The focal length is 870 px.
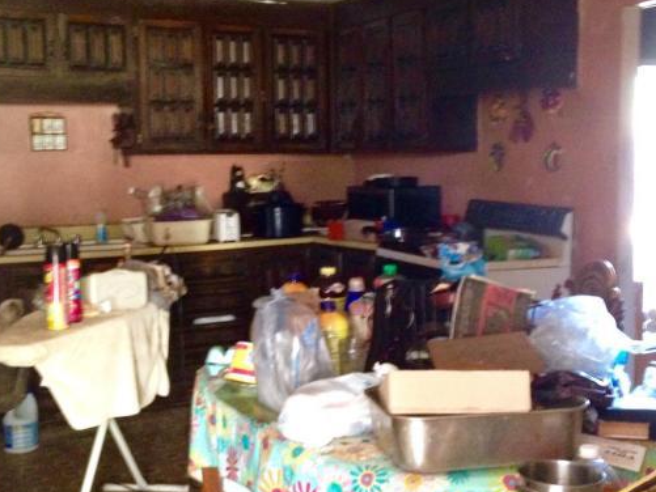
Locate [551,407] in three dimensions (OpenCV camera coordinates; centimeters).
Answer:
(47, 34, 183)

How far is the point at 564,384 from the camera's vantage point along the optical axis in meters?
2.01

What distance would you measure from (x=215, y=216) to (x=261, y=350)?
302 cm

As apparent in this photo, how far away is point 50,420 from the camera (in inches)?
179

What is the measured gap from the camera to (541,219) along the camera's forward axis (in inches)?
167

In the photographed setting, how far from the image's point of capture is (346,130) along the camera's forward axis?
5.61 metres

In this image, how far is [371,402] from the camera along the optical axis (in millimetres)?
1894

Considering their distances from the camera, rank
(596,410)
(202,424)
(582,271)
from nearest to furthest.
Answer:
(596,410) → (202,424) → (582,271)

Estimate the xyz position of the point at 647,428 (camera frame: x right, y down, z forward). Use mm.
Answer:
(717, 410, 1965)

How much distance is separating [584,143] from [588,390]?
228cm

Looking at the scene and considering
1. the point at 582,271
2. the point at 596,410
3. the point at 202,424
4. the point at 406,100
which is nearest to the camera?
the point at 596,410

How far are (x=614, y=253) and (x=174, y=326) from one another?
2409mm

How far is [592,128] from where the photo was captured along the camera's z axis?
13.2 ft

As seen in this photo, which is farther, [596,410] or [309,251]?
[309,251]

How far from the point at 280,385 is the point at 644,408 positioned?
2.82ft

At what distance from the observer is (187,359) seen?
4978mm

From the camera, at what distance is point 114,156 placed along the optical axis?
5.32 meters

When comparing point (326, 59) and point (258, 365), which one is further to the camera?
point (326, 59)

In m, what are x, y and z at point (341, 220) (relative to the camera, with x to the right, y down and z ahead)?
(0.08, -0.16, 5.43)

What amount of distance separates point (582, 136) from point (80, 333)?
2.56 metres

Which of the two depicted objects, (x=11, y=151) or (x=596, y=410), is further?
(x=11, y=151)

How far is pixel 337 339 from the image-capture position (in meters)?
2.36

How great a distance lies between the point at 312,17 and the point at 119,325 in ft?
11.1
